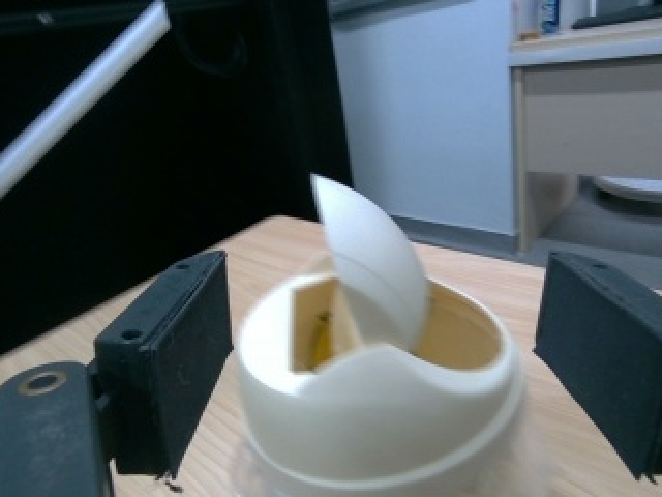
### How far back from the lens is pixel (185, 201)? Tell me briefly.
Its depth is about 1.6 m.

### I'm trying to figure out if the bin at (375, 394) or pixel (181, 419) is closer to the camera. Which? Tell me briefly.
Pixel (181, 419), it seems.

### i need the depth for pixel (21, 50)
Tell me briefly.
Close to 1.2 m.

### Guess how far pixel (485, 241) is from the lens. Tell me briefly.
Roughly 1.7 m.

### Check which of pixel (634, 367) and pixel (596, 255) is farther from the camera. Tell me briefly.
Pixel (596, 255) is more distant.

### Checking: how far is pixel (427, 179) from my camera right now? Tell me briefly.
1.8 m from the camera.

